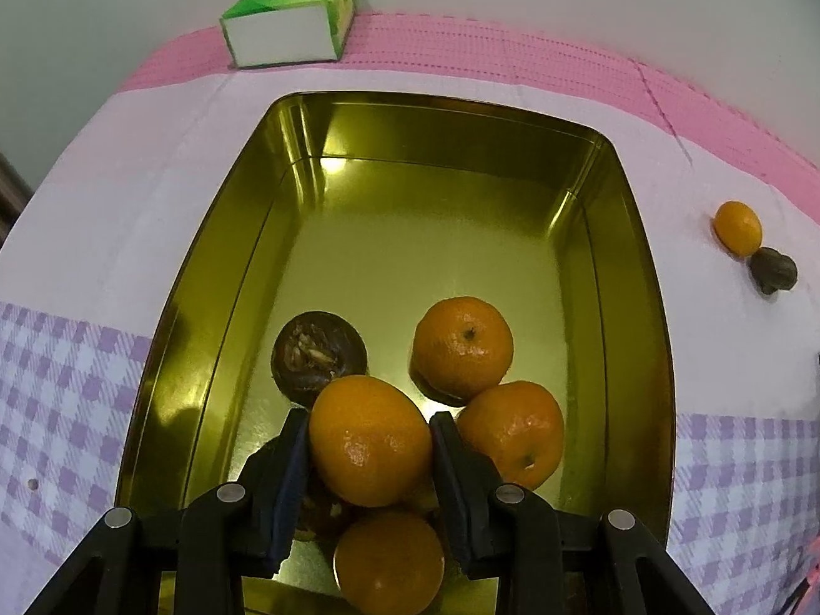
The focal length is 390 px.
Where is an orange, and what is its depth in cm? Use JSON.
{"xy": [370, 441], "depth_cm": 9.8}
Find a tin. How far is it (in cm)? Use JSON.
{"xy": [642, 285], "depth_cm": 12.3}
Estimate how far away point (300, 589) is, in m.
0.121
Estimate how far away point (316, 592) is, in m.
0.120
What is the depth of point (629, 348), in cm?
12.9
